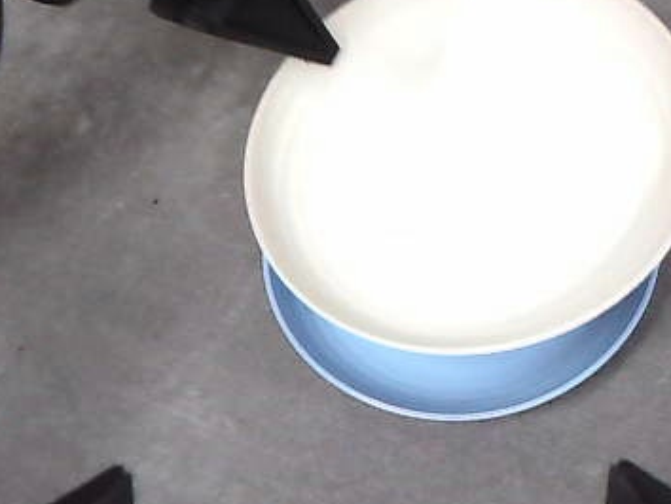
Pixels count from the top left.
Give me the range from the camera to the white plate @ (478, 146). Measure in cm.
42.0
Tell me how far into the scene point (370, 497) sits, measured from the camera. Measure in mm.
397
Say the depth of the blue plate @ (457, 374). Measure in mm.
411
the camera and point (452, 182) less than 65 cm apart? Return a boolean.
True
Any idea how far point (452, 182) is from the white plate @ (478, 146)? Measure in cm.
2.2
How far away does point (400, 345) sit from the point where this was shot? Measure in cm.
37.0
